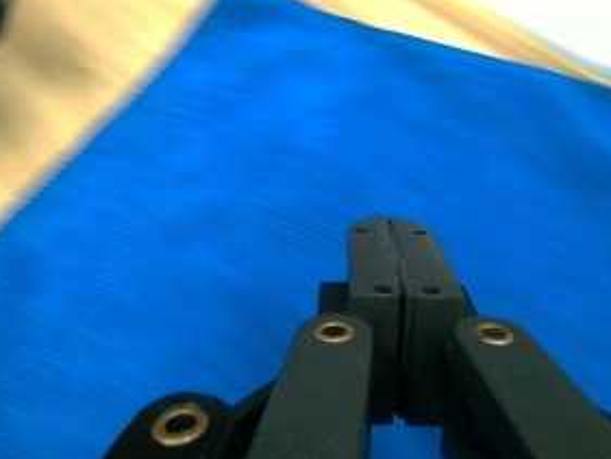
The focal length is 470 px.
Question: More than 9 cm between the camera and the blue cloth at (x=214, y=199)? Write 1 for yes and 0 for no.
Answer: 1

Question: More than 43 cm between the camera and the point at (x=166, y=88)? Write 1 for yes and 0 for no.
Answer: 0

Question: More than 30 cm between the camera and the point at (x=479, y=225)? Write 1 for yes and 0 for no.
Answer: 0

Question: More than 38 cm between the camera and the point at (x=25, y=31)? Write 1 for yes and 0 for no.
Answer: 0

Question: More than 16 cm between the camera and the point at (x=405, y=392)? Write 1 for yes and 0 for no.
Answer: 0

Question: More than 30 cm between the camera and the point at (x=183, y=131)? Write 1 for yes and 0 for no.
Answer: 0

